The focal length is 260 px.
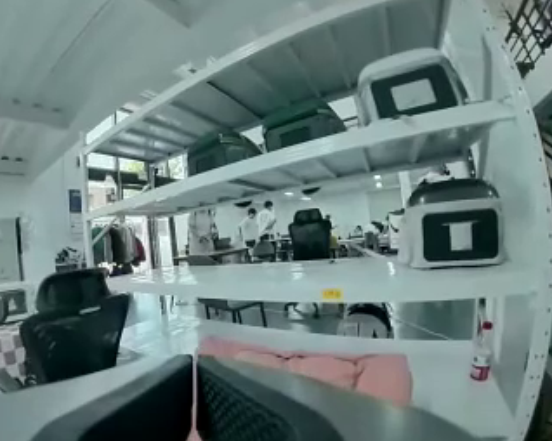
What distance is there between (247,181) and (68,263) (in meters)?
3.915

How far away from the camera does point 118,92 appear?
6.205 ft

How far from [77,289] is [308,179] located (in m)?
1.141

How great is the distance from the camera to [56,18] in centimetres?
110.0

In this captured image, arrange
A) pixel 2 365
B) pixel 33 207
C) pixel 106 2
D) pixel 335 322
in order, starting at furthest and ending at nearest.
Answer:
pixel 33 207
pixel 335 322
pixel 106 2
pixel 2 365

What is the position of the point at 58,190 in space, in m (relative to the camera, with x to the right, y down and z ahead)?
(-3.600, -0.567, 3.371)

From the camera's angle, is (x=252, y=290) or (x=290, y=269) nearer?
(x=252, y=290)

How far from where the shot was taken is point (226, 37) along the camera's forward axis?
155.4 centimetres

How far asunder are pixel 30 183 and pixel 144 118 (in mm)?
3720

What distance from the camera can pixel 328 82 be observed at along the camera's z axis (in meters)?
1.166

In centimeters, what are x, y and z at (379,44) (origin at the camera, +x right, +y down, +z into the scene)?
(42.5, -66.1, 91.6)

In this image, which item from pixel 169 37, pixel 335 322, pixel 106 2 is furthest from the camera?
pixel 335 322

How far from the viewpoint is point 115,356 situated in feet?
3.173

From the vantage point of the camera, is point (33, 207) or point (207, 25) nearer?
point (207, 25)

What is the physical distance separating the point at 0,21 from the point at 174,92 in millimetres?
1559

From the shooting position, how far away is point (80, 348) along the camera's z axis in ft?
2.556

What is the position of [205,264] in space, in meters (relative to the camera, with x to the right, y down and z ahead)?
(-0.458, 0.297, 1.671)

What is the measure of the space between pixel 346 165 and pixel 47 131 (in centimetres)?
346.3

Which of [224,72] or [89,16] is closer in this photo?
[224,72]

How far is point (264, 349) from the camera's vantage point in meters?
0.766

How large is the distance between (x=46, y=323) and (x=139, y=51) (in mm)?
2074

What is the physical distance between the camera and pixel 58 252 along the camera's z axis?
3.215 metres

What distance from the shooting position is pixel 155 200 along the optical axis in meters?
1.032
